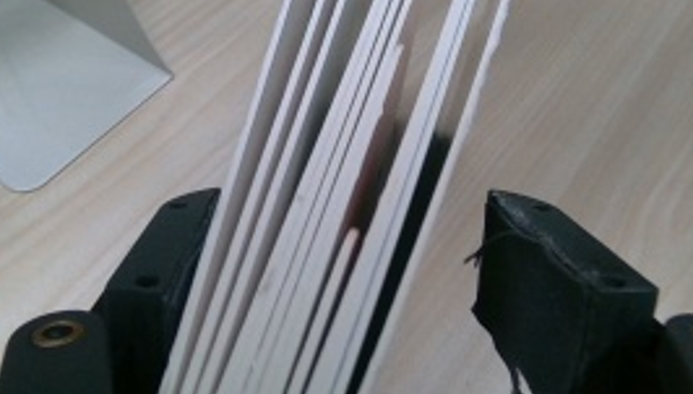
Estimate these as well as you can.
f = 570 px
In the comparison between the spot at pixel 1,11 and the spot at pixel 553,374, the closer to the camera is the spot at pixel 553,374.
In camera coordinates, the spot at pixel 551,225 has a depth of 9.2 centimetres.
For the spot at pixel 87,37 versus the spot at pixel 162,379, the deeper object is the spot at pixel 87,37.
